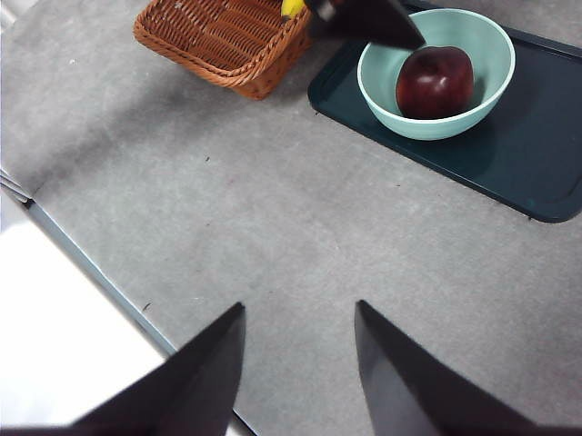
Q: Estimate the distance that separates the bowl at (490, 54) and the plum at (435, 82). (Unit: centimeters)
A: 6.2
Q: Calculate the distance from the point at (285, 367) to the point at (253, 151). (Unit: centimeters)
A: 21.1
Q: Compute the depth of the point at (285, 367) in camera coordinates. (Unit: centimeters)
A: 31.5
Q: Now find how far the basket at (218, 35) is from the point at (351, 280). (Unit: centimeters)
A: 34.4
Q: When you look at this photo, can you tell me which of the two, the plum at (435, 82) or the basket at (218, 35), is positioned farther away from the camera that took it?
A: basket
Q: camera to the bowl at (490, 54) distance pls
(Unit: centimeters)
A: 34.0
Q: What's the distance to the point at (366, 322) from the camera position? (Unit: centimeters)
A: 10.5
